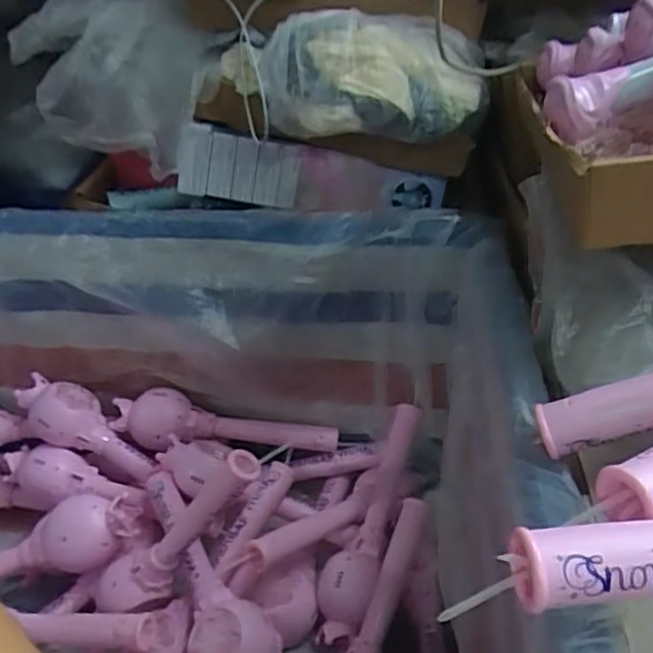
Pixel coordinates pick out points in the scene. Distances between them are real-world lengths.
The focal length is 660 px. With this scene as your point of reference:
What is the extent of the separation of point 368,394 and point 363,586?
0.825 feet

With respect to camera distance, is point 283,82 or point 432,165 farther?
point 432,165

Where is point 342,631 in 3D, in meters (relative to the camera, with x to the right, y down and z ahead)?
(0.018, 0.342, 0.740)

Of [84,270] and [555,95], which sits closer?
[555,95]

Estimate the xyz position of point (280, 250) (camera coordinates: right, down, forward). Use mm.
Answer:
(-56, -92, 798)

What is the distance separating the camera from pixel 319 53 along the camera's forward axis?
67.9cm

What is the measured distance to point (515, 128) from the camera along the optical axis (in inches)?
28.27

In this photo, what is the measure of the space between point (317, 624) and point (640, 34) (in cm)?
69.4

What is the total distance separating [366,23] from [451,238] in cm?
25.2

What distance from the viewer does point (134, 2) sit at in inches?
29.96

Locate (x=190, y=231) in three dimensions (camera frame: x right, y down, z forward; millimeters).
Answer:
(-168, -118, 811)

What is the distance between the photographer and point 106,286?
2.688 feet

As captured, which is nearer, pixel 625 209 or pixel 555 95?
pixel 625 209

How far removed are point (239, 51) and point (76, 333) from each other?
0.432 m

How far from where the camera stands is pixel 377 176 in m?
0.816

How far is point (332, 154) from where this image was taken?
797 millimetres

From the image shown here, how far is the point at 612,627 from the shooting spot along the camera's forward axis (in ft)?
1.075

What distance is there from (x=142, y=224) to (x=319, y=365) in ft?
0.955

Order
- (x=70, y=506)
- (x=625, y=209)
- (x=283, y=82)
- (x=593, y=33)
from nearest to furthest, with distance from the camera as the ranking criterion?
(x=625, y=209) < (x=593, y=33) < (x=283, y=82) < (x=70, y=506)

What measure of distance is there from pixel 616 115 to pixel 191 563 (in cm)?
62.6

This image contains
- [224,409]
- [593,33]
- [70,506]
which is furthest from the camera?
[224,409]

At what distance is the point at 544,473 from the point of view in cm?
41.7

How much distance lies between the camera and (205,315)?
2.621 ft
